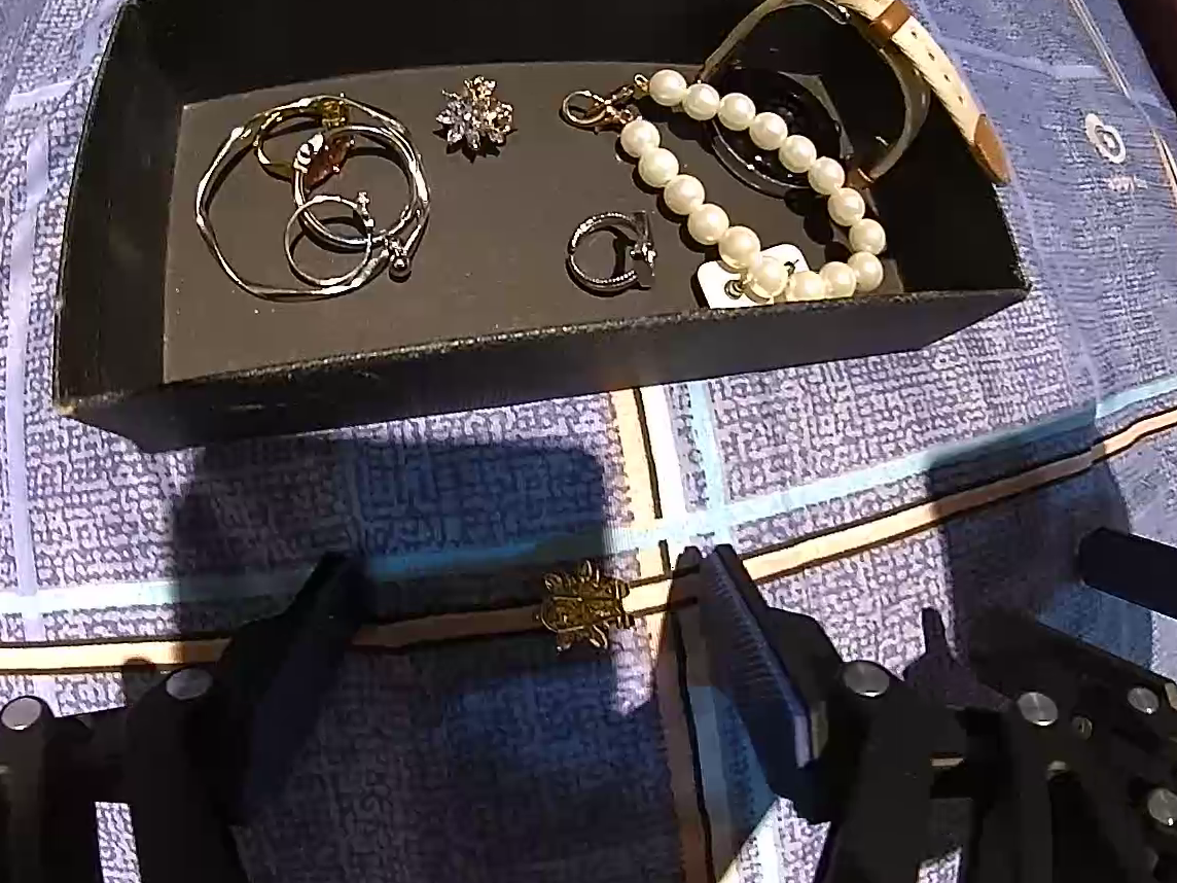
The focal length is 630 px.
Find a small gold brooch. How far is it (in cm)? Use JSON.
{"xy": [585, 609], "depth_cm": 12.2}
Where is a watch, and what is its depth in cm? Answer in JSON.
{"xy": [875, 38], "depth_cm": 10.4}
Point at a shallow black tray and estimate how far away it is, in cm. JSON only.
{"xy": [432, 378], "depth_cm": 10.2}
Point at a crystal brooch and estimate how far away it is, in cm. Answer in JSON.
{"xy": [475, 114], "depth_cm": 13.5}
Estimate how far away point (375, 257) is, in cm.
13.2
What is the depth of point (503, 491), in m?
0.127
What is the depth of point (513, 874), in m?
0.103
